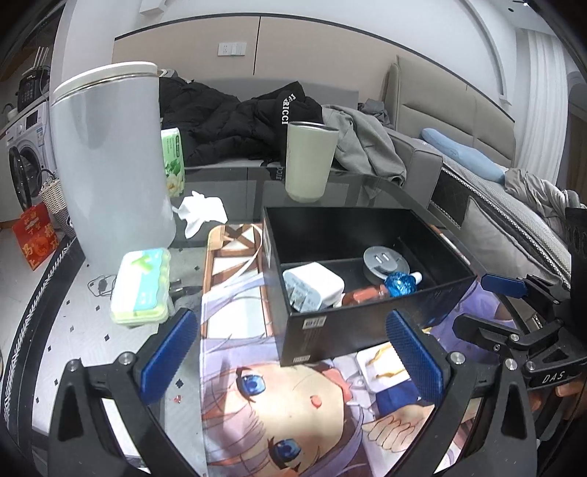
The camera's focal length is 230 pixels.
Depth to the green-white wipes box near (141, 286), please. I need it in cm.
About 15.4 cm
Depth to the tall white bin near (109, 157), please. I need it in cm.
About 14.6 cm
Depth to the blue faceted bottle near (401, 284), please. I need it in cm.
About 19.9 cm
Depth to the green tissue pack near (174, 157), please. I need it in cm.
About 31.1 cm
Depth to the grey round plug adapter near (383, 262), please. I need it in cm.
About 23.8 cm
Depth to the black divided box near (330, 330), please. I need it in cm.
About 13.1 cm
